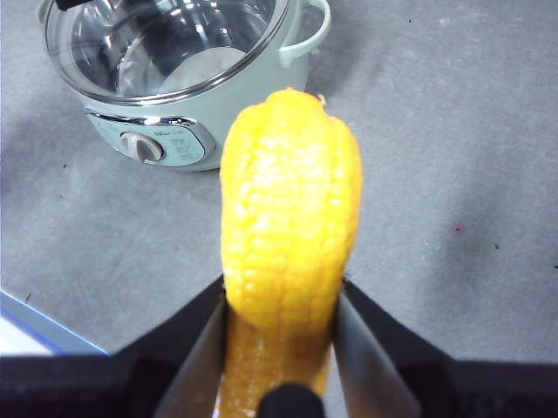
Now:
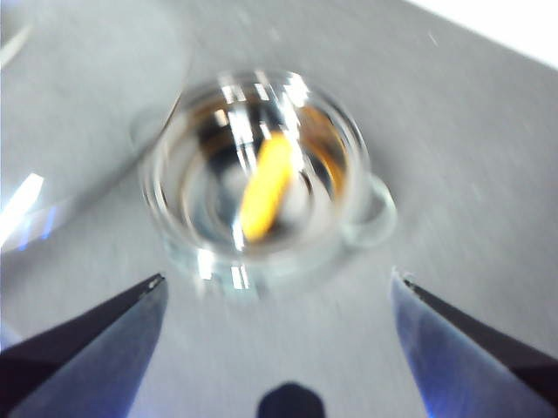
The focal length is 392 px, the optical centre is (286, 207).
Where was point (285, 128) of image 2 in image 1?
out of view
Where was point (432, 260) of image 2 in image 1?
[400, 98]
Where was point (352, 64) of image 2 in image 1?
out of view
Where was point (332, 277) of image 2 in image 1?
hidden
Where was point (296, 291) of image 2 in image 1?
hidden
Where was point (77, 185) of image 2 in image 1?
[17, 114]
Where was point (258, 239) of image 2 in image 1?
hidden
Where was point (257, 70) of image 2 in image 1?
out of view
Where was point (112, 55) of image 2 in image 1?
out of view
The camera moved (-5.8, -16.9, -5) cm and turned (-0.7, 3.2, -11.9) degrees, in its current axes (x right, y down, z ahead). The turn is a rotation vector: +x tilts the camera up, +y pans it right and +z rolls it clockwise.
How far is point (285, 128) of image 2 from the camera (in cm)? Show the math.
Match in image 1: out of view, so can't triangulate
Depth ≈ 45.8 cm
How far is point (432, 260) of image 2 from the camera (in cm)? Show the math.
Match in image 1: (400, 98)
Lens distortion: small
With the camera's turn undone = (400, 98) rotated by (0.7, -3.2, 11.9) degrees = (397, 118)
Parallax in y = 118 − 260 = -142 px
Pixels from centre = 118 − 207 = -89 px
Depth = (focal length × move down − pixels from centre × move ahead) / parallax = (392 × (-16.9) − (-89) × (-5)) / (-142) = (-6624.8 − 445) / (-142) = -7069.8 / (-142) = 49.8 cm
